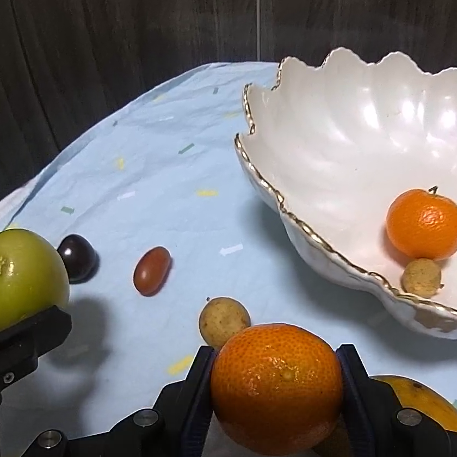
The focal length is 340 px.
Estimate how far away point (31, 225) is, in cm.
21.6
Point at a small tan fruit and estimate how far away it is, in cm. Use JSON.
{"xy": [421, 276], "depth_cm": 16.7}
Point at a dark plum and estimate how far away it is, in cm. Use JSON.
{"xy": [78, 254], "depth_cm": 18.1}
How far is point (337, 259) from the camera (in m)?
0.124
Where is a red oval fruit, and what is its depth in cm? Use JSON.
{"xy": [152, 270], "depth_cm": 18.3}
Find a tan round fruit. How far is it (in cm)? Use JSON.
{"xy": [222, 319], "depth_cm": 15.7}
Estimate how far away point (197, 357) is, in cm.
11.1
